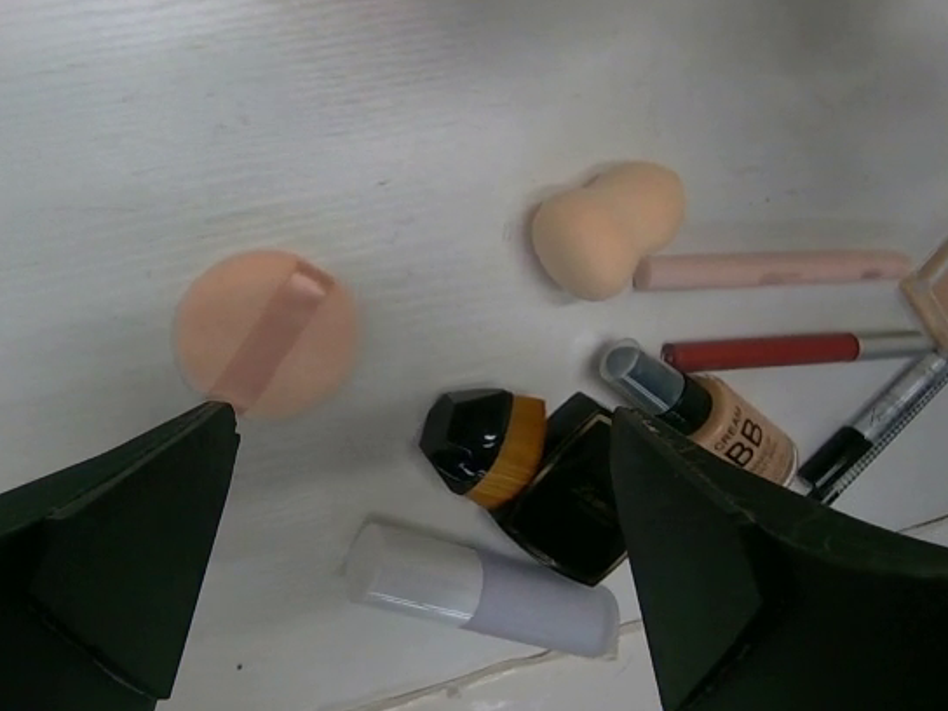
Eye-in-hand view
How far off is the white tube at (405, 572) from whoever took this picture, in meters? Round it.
Approx. 0.26 m.
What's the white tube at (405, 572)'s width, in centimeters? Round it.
Approx. 3 cm.
